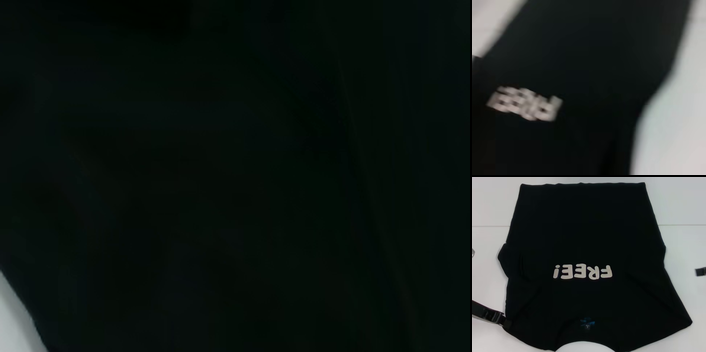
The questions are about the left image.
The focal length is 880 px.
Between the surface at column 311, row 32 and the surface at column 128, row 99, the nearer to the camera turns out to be the surface at column 128, row 99.
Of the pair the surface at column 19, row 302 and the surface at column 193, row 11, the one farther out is the surface at column 193, row 11.
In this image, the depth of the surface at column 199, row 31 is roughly 243 millimeters.
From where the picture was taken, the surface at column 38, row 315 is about 197 millimeters away.
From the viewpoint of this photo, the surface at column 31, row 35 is 216 millimeters away.
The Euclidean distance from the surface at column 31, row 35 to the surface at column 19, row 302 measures 66 millimeters.
